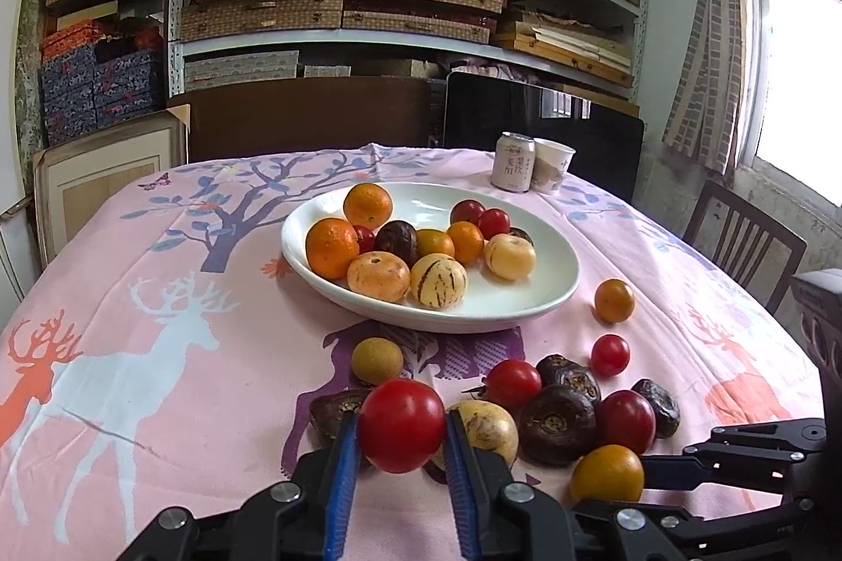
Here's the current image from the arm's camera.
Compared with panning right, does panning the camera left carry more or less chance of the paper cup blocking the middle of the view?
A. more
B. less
B. less
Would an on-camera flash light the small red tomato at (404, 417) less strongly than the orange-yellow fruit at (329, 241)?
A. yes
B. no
B. no
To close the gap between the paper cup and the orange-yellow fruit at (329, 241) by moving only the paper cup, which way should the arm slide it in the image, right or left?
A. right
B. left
B. left
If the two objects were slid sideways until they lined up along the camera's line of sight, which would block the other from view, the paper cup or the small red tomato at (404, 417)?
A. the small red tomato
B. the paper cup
A. the small red tomato
